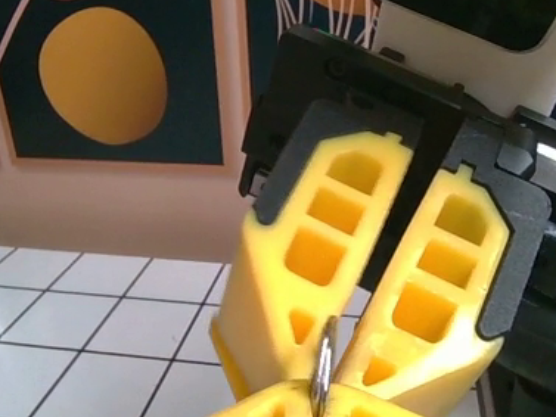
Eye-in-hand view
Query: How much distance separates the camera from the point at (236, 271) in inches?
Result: Roughly 4.7 in.
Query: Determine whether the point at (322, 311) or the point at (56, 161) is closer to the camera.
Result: The point at (322, 311).
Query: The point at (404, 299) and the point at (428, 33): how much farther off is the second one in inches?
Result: Roughly 1.1 in.
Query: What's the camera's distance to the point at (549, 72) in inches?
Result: Roughly 5.5 in.
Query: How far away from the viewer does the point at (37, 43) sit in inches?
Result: Roughly 30.2 in.
